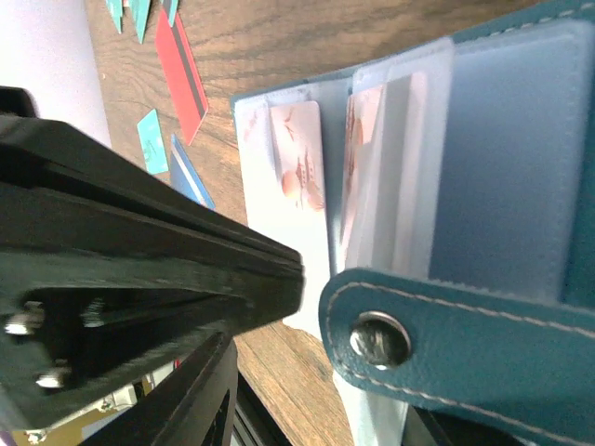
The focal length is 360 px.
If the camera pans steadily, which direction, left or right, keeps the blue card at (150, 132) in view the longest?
left
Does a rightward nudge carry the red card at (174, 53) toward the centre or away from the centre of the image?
toward the centre
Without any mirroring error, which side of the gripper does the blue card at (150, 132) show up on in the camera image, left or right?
left
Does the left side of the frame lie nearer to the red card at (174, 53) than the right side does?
yes
